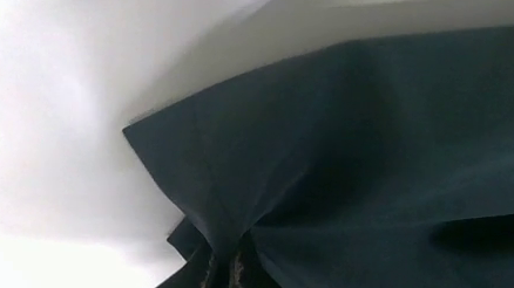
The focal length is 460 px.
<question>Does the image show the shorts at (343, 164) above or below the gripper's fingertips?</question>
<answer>above</answer>
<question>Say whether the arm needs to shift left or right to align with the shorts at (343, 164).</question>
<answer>right</answer>
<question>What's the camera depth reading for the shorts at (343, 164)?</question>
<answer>roughly 0.135 m</answer>
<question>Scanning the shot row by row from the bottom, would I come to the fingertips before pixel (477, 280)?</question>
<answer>no</answer>
